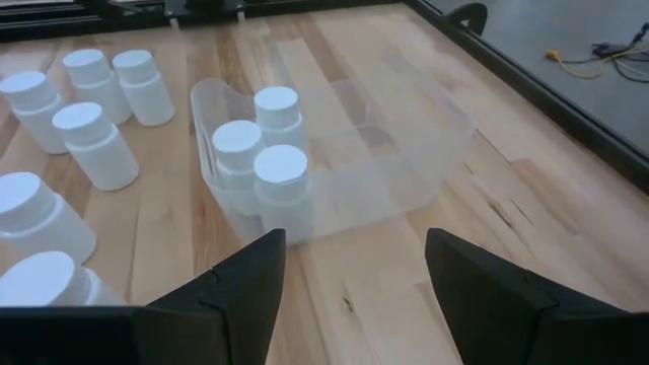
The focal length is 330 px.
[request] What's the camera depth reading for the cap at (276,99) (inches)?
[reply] 10.5
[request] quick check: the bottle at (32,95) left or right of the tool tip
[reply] left
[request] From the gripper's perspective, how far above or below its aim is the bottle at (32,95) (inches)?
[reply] 1.1 up
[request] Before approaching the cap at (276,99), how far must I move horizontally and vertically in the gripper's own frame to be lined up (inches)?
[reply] 2.0 left / 1.1 up
